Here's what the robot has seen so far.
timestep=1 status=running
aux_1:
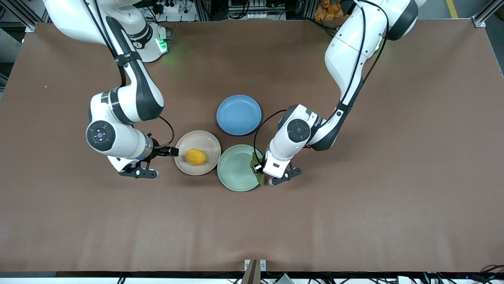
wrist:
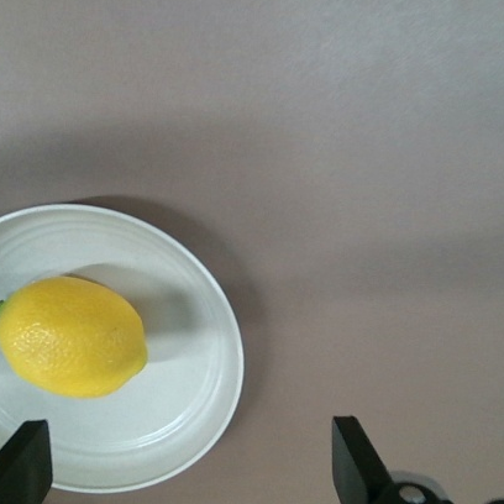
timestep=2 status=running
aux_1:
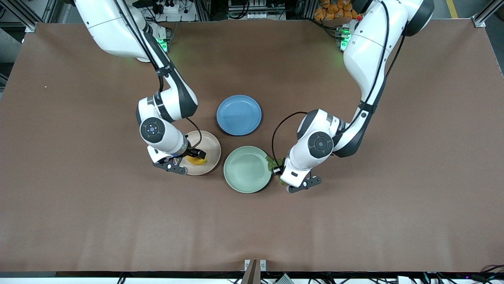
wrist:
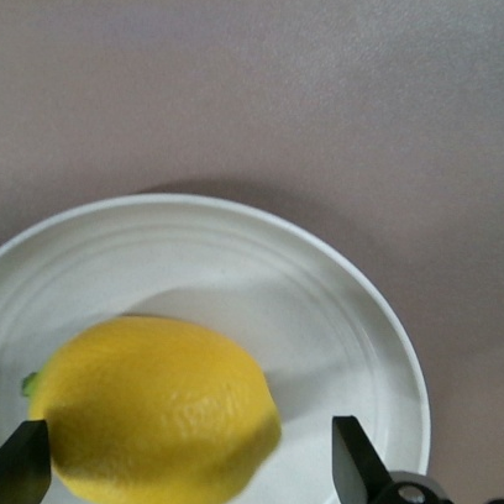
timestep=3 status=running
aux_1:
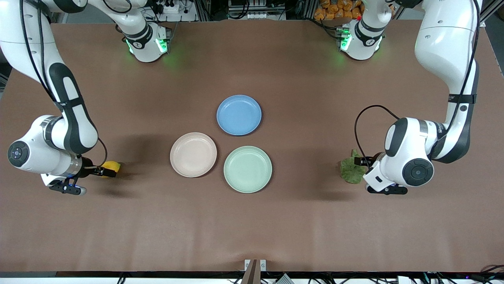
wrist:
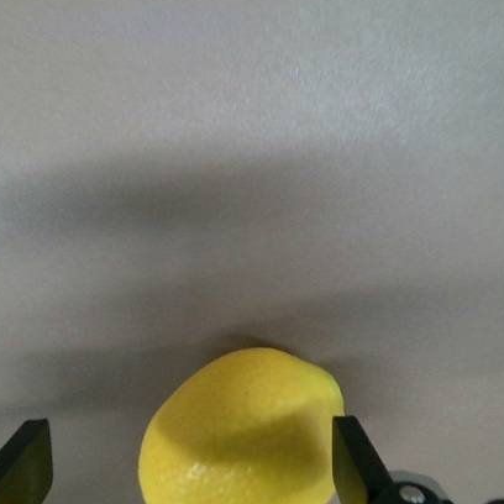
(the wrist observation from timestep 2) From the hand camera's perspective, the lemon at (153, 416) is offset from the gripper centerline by 16 millimeters up.
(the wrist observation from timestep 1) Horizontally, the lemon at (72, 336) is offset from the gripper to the left.
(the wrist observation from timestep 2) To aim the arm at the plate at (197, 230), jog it 1 millimeter to the right and 65 millimeters up.
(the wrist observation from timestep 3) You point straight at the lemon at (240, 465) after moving 15 millimeters to the right and 1 millimeter down.
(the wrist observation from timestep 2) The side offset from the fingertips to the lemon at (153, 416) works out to 9 millimeters to the left.
